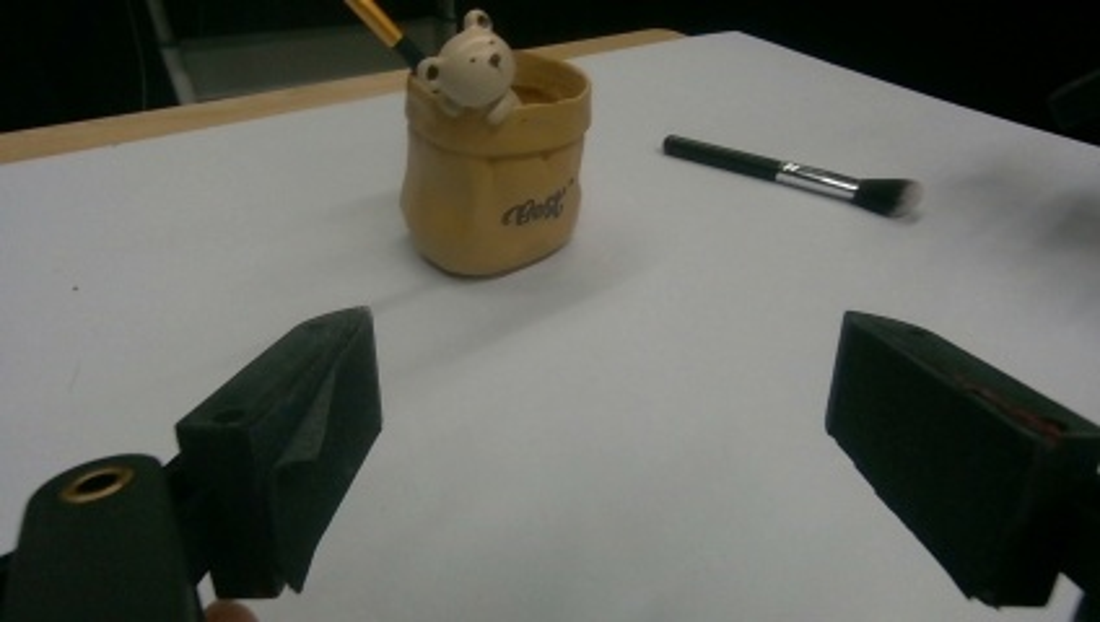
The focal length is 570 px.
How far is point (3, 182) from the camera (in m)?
0.28
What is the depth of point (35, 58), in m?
1.20
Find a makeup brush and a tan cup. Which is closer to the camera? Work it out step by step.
Makeup brush: pixel (888, 198), depth ≈ 32.2 cm
Tan cup: pixel (491, 193), depth ≈ 22.6 cm
Compare the depths: 22.6 < 32.2
Closer: tan cup
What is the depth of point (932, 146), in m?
0.42
